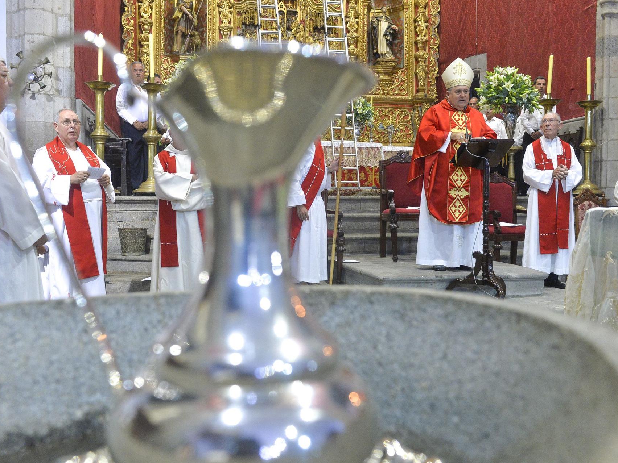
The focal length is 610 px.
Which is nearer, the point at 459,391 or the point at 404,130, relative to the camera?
the point at 459,391

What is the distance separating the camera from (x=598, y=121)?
776 centimetres

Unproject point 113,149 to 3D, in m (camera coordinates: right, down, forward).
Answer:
(-2.40, -1.01, 7.45)

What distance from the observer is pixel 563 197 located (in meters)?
5.91

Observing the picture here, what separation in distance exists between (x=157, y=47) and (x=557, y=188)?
6.42 m

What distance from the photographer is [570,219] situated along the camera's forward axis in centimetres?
594

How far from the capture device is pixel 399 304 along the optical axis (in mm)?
510

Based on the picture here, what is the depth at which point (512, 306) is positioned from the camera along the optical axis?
1.47 feet

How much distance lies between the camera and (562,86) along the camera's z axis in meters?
8.48

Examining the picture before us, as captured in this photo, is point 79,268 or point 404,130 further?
point 404,130

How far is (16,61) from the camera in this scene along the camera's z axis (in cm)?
583

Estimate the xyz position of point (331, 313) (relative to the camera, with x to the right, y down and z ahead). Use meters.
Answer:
(0.02, 0.07, 0.54)

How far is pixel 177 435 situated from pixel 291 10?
10271 millimetres

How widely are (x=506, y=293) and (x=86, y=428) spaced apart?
15.6ft

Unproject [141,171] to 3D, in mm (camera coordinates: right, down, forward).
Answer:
(-2278, -815, 8261)

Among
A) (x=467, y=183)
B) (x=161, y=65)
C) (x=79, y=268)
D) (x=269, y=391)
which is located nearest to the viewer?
(x=269, y=391)

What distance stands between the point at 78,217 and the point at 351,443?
4.19 m

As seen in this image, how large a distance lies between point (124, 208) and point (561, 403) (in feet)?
19.7

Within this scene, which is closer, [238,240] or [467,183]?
[238,240]

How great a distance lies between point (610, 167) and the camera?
7.61 metres

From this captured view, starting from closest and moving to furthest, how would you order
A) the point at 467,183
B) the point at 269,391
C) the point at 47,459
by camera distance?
1. the point at 269,391
2. the point at 47,459
3. the point at 467,183

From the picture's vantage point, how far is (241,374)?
0.31m

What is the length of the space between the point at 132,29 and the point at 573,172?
6.77 meters
